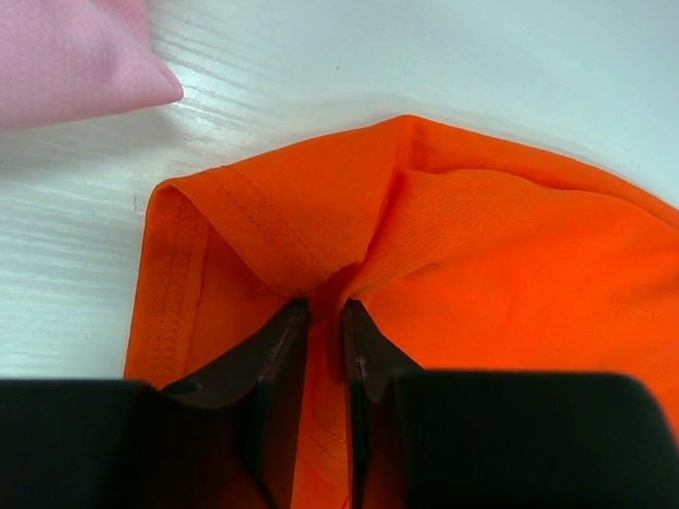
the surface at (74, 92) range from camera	8.4 centimetres.
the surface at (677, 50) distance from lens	20.2 centimetres.
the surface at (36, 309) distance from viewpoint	12.9 centimetres.
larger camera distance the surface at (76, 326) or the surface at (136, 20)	The surface at (76, 326).
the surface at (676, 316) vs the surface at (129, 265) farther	The surface at (676, 316).
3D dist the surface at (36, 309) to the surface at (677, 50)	28.3 centimetres.
